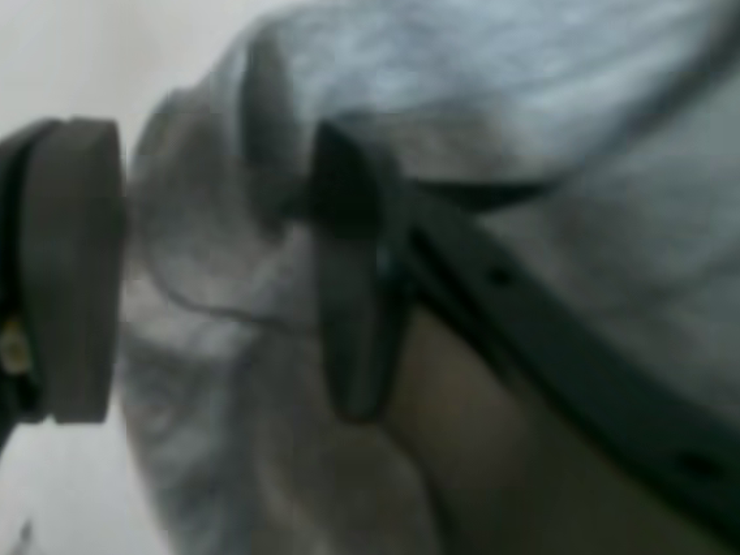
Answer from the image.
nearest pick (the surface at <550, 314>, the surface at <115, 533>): the surface at <550, 314>
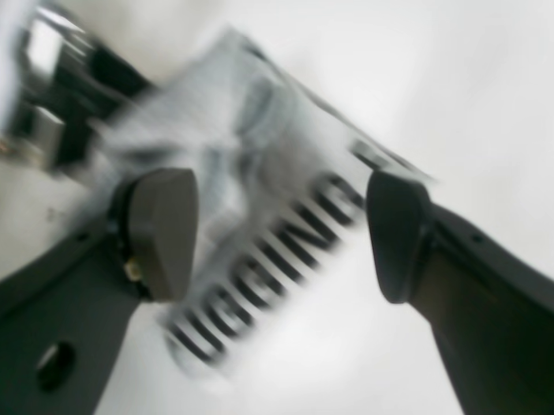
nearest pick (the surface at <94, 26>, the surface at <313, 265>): the surface at <313, 265>
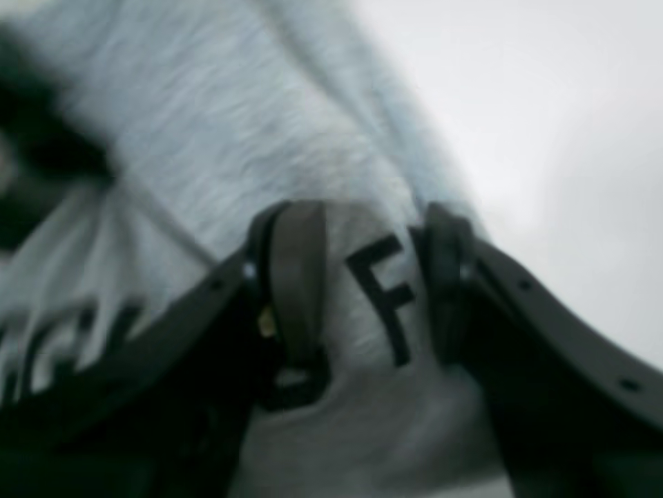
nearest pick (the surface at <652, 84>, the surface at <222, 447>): the surface at <222, 447>
